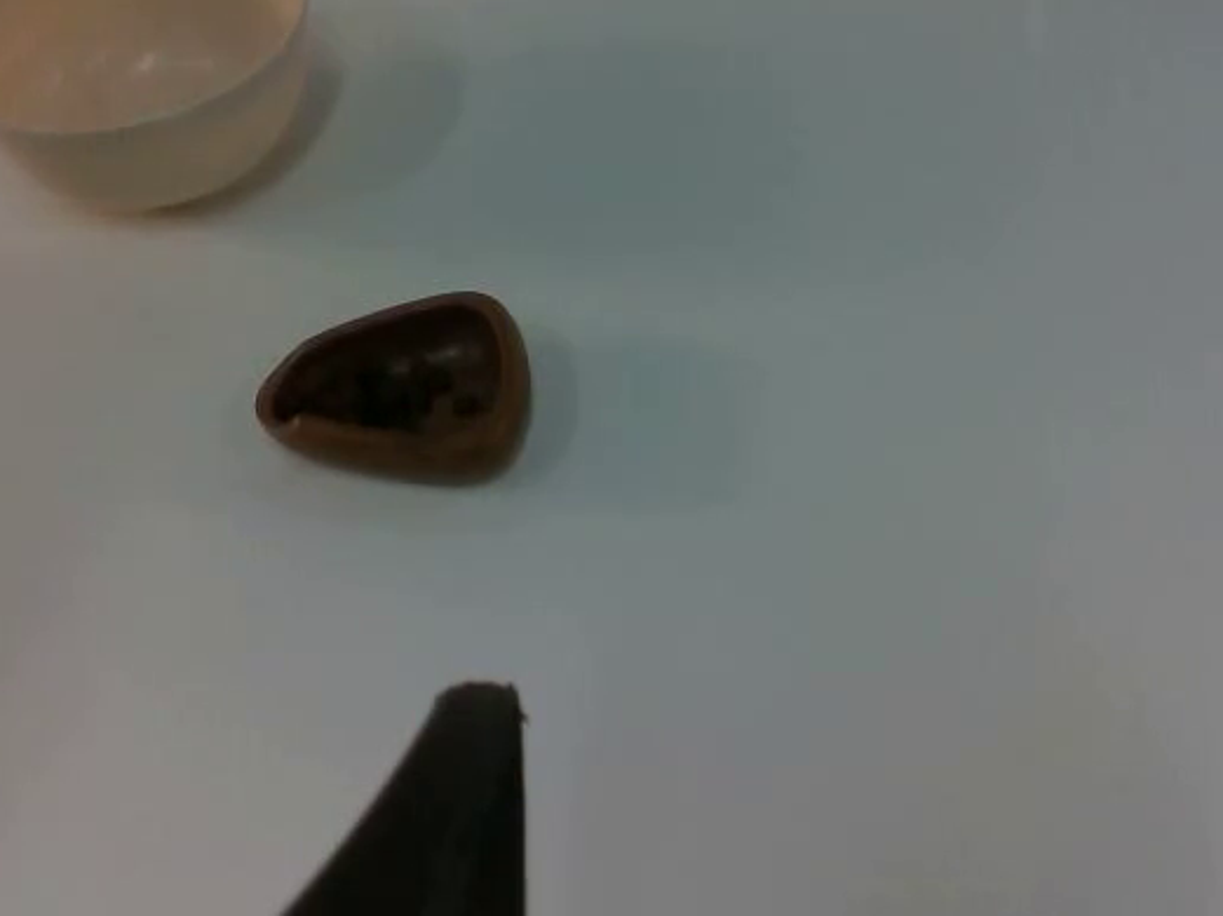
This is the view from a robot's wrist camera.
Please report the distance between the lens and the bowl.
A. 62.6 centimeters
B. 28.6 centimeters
A

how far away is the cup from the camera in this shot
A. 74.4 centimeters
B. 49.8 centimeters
B

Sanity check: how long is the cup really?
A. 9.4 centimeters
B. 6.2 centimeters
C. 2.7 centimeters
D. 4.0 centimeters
A

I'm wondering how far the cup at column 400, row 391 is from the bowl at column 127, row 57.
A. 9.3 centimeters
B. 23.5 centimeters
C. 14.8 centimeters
B

